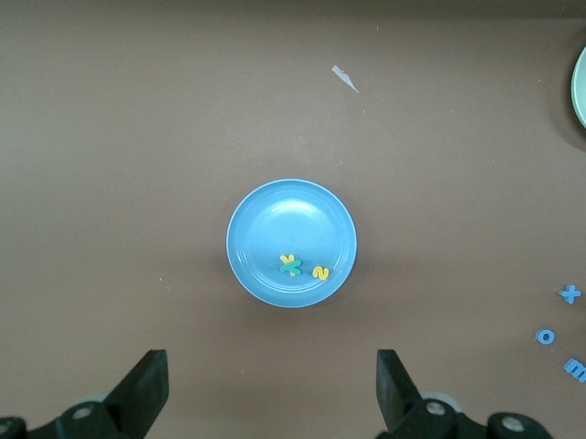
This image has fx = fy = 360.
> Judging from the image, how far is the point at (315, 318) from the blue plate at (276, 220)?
Around 17.1 cm.
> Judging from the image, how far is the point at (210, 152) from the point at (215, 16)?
Around 20.3 cm.
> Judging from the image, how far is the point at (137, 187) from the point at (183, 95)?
Around 16.1 cm.
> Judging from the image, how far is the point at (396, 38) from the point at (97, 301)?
Around 62.6 cm.
